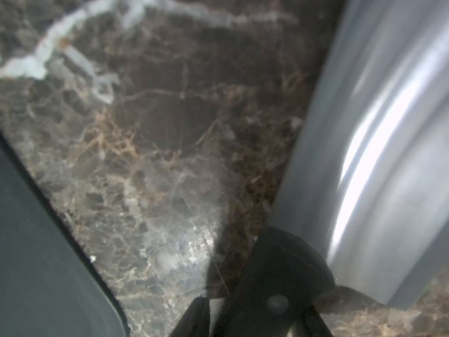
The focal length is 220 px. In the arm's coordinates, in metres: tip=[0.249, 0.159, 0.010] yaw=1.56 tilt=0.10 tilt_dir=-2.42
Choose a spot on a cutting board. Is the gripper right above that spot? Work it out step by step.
Cutting board: pixel (2, 235)
Where the gripper would land: (249, 294)
Offset right in the picture ≈ -0.110 m
Offset up in the picture ≈ 0.026 m
Picture right, in the arm's axes = (cos(yaw), sin(yaw)) = (cos(1.56), sin(1.56)) = (0.011, 1.000)
Picture up, in the arm's axes = (-sin(yaw), cos(yaw)) = (-1.000, 0.011)
Move = offset right · picture right + offset up · picture up = -0.110 · (0.011, 1.000) + 0.026 · (-1.000, 0.011) = (-0.027, -0.110) m
Target = tip + move = (0.249, 0.159) + (-0.027, -0.110) = (0.222, 0.049) m
Length of the move = √((-0.027)² + (-0.110)²) = 0.113 m
Lined up (within 0.02 m)? 0.113 ≥ 0.02, so no
